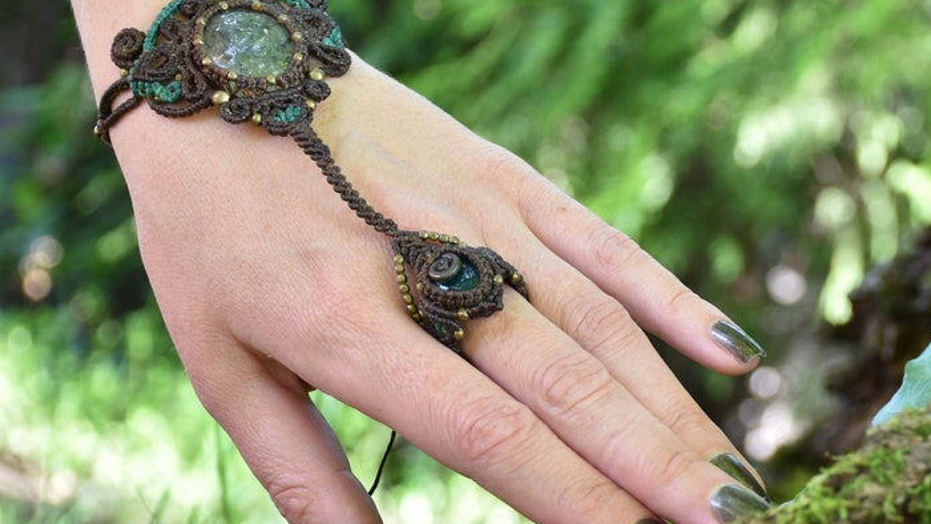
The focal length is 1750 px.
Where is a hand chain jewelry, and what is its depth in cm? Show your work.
Location: (283, 97)
Edge pixels: (168, 5), (499, 309)
Span in pixels = sqrt((499 - 168)^2 + (309 - 5)^2) = 449 px
Physical span ≈ 10.8 cm
Depth = focal length * physical span / span in pixels = 1750 * 10.8 / 449 = 42.1 cm
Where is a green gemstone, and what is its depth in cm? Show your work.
Location: (248, 43)
Edge pixels: (204, 31), (291, 55)
Span in pixels = sqrt((291 - 204)^2 + (55 - 31)^2) = 90 px
Physical span ≈ 2.2 cm
Depth = focal length * physical span / span in pixels = 1750 * 2.2 / 90 = 42.8 cm
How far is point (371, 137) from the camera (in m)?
0.417
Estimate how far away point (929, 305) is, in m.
0.563
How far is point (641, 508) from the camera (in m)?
0.358
